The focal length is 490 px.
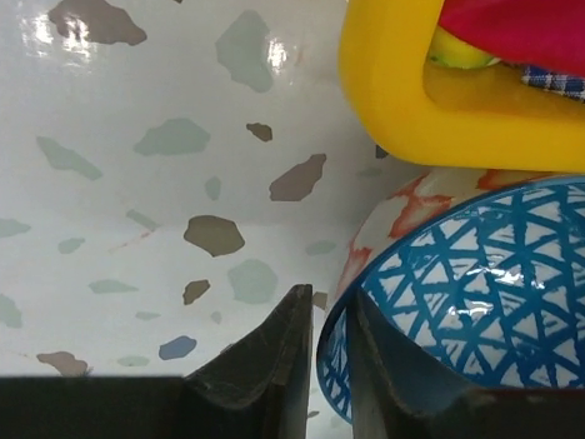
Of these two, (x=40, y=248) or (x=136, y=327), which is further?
(x=136, y=327)

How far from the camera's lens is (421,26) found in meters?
0.075

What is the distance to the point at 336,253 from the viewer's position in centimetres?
18.8

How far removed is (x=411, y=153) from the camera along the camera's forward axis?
91 mm

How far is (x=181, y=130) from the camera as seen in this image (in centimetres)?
14.5

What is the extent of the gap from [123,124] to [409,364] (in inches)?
4.02

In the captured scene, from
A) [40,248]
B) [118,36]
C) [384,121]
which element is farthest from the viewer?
[40,248]

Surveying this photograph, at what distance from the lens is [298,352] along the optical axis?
93 mm

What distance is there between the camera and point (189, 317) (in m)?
0.191

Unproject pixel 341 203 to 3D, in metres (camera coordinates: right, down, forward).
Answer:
(0.018, -0.006, 0.174)

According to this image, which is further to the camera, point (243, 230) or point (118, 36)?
point (243, 230)

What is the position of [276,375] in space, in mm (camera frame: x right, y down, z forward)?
(-2, 25, 80)

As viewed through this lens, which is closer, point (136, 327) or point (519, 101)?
point (519, 101)

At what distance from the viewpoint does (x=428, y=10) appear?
0.242 ft

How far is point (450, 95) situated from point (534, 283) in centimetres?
11.8

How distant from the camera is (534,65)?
0.317ft

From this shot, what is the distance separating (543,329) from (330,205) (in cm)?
9.4

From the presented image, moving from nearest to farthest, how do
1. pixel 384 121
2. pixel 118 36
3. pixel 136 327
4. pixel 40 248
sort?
pixel 384 121
pixel 118 36
pixel 40 248
pixel 136 327

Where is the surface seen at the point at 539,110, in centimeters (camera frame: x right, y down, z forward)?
(4.9, -2.2, 9.5)

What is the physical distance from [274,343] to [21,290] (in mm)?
110

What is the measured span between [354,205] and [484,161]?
8.3cm

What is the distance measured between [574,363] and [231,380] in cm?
15.0

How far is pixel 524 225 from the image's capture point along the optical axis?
17.2 centimetres
